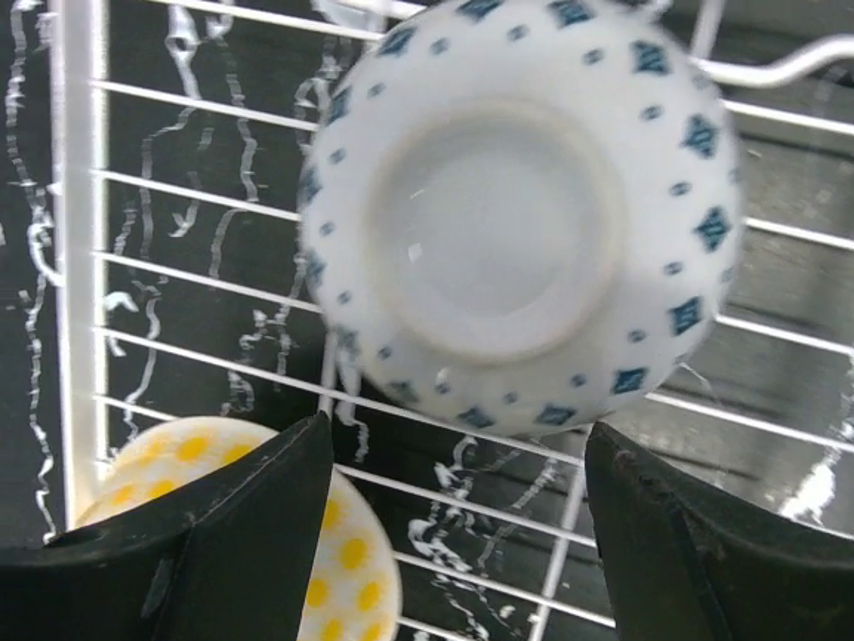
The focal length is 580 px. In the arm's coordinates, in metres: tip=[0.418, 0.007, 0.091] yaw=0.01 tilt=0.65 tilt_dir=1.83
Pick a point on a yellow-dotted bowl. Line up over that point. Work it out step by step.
Yellow-dotted bowl: pixel (352, 582)
Where the gripper would land: (496, 362)
Offset right in the image ≈ -0.036 m
Offset up in the image ≈ -0.058 m
Image right, in the arm's axes = (cos(yaw), sin(yaw)) = (cos(0.01), sin(0.01)) = (1.000, 0.010)
Image up, in the arm's axes = (-sin(yaw), cos(yaw)) = (-0.010, 1.000)
Move = offset right × image right + offset up × image up = -0.036 × (1.000, 0.010) + (-0.058) × (-0.010, 1.000) = (-0.035, -0.058) m
Goal = tip + move = (0.418, 0.007) + (-0.035, -0.058) = (0.383, -0.051) m
Length of the move = √((-0.035)² + (-0.058)²) = 0.068 m
Lined up before moving (within 0.02 m)? 0.068 ≥ 0.02, so no
